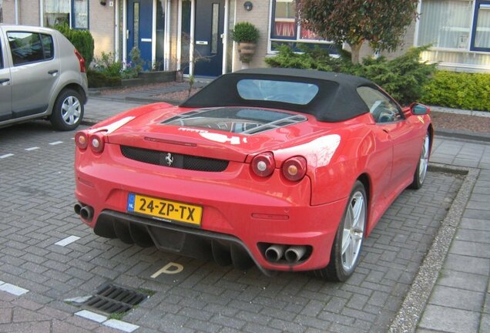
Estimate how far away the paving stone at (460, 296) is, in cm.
384.4
